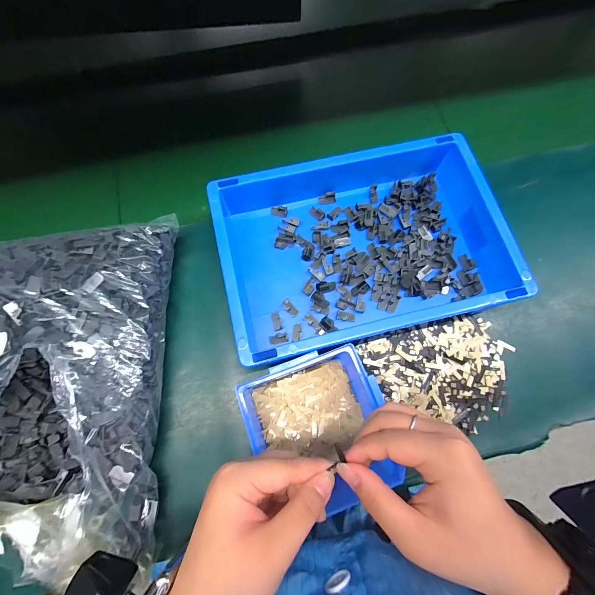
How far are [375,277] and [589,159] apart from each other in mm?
368

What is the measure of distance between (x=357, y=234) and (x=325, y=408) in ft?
0.688

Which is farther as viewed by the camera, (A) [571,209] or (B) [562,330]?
(A) [571,209]

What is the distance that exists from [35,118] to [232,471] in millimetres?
671

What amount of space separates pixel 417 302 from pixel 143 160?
44.7cm

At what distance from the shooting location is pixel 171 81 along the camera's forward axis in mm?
476

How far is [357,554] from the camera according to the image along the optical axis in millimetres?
231

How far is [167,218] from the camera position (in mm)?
358

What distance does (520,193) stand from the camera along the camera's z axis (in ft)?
1.395

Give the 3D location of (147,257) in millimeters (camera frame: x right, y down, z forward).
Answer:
(-165, -44, 330)

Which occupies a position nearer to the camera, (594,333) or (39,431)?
(39,431)

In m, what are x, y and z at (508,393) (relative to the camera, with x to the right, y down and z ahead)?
(0.241, 0.109, 0.341)

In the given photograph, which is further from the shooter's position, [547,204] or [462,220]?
[547,204]

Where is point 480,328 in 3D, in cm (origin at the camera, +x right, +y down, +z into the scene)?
(22.1, 3.8, 36.2)

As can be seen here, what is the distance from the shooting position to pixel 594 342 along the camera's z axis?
36.0 cm

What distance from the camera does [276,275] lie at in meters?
0.360

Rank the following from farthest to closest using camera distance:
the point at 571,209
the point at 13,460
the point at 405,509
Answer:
the point at 571,209, the point at 13,460, the point at 405,509

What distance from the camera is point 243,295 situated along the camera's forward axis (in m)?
0.350

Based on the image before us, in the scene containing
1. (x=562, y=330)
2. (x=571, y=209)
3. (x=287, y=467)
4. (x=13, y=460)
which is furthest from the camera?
(x=571, y=209)

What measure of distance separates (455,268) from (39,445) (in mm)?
486

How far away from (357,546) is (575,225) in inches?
19.10

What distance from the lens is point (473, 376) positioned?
0.339 metres

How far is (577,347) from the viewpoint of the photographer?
357 mm
